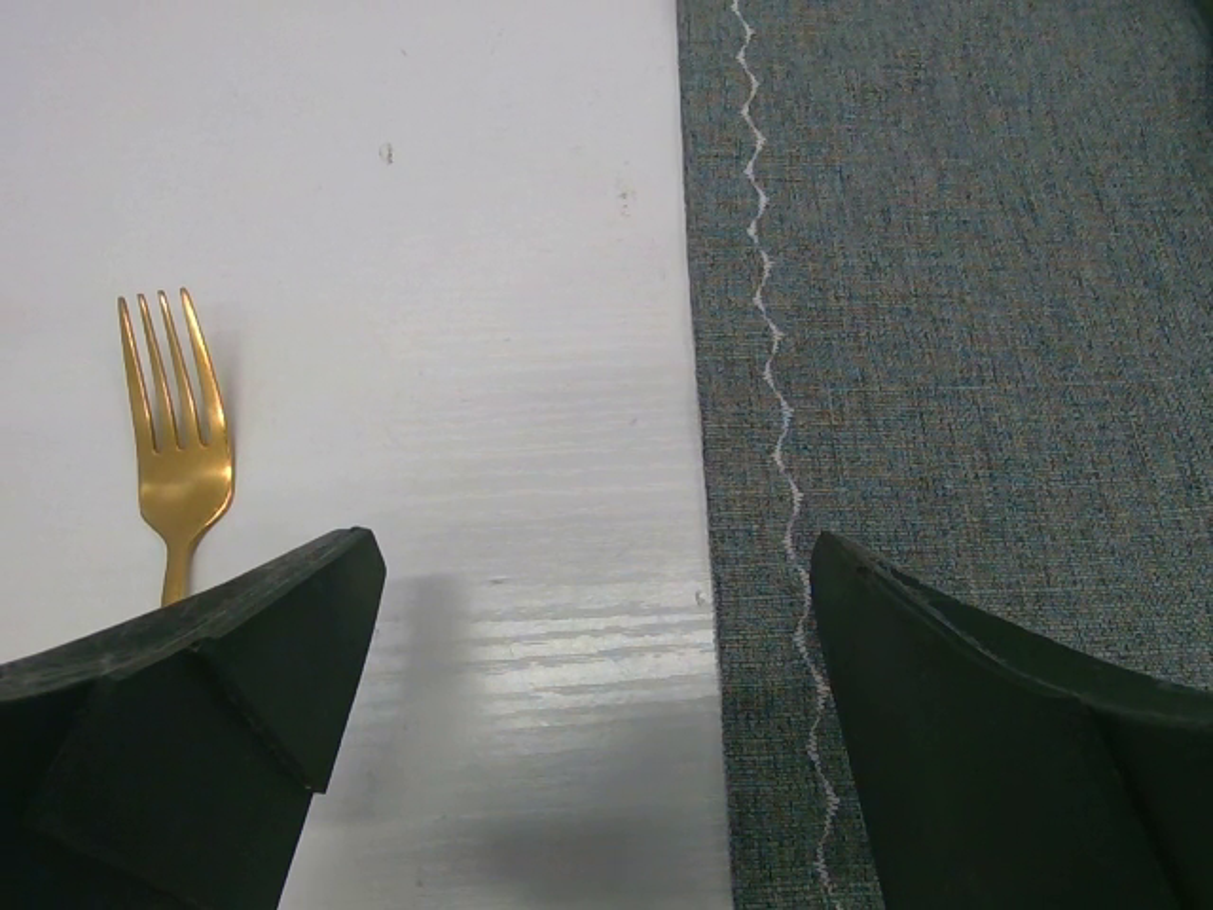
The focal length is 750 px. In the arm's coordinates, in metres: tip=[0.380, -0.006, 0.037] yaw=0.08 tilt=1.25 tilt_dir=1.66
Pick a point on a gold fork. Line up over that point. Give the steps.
Gold fork: at (186, 478)
Spot straight below the gripper: (602, 582)
Offset right in the picture ≈ -0.110 m
Offset up in the picture ≈ 0.025 m
Picture right, in the arm's axes = (cos(yaw), sin(yaw)) = (cos(0.08), sin(0.08)) = (0.997, 0.080)
Picture up, in the arm's axes = (-sin(yaw), cos(yaw)) = (-0.080, 0.997)
Move = offset right × picture right + offset up × picture up = -0.110 × (0.997, 0.080) + 0.025 × (-0.080, 0.997) = (-0.112, 0.016) m
New position = tip + move = (0.380, -0.006) + (-0.112, 0.016) = (0.268, 0.010) m
Length of the move = √((-0.112)² + 0.016²) = 0.113 m
Lined up before the move (within 0.02 m)? 0.113 ≥ 0.02, so no
